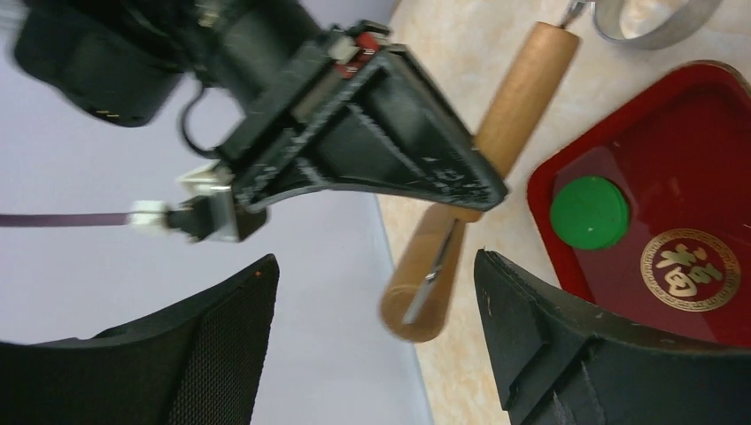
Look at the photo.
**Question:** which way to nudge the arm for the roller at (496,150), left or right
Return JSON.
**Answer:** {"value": "right"}

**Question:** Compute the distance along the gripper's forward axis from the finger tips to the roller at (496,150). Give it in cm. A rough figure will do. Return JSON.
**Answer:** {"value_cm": 4}

